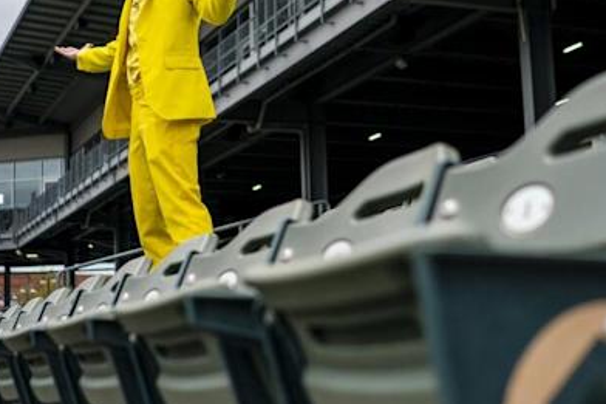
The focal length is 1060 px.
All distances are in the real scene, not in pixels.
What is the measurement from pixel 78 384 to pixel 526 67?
10686 mm

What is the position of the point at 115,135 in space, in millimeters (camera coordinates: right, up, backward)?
(-1021, 366, -5830)

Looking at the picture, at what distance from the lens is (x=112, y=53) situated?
5903 millimetres

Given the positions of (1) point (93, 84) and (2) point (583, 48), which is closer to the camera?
(2) point (583, 48)

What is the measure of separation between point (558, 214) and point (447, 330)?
1.81 ft

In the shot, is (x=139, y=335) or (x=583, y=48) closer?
(x=139, y=335)

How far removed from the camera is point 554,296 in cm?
105

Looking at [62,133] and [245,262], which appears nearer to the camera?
[245,262]

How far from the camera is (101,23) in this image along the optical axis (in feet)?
85.8

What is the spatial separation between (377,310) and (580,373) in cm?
23

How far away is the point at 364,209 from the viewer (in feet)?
6.80

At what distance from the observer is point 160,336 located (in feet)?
6.18

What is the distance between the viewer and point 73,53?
6.10 m

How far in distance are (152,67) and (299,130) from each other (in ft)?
45.2

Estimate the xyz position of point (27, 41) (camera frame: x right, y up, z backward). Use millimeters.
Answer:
(-7231, 4235, -28033)

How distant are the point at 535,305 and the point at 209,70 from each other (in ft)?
61.6

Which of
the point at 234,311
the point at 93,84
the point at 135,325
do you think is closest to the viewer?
the point at 234,311

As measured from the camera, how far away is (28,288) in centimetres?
4325

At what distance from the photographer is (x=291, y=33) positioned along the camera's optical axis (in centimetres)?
1565

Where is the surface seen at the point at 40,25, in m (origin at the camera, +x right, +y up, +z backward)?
(-6.51, 4.40, -26.53)

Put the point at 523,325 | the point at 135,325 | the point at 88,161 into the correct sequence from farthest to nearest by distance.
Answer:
1. the point at 88,161
2. the point at 135,325
3. the point at 523,325

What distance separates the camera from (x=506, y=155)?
1.65 meters

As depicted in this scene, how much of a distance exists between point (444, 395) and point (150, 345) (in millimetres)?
1038
